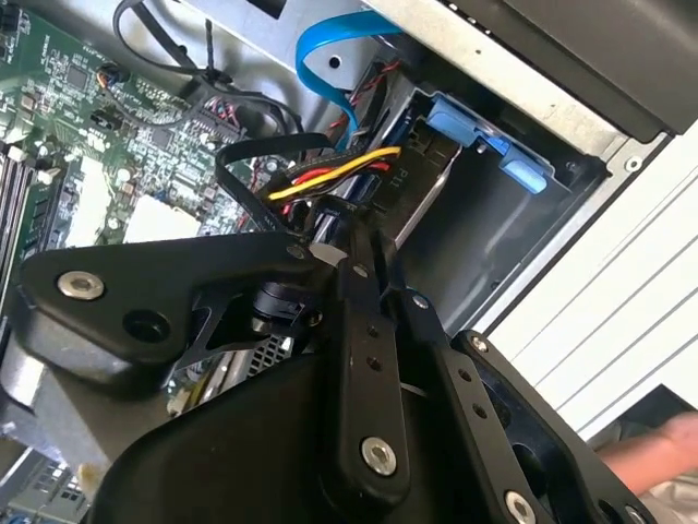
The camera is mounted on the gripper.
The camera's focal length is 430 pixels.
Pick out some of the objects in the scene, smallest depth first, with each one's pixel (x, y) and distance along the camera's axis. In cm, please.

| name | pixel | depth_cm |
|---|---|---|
| blue plastic drive bracket | [452, 121] | 14.1 |
| black power cable | [215, 81] | 26.8 |
| black power cable | [190, 112] | 27.7 |
| green motherboard | [121, 180] | 30.1 |

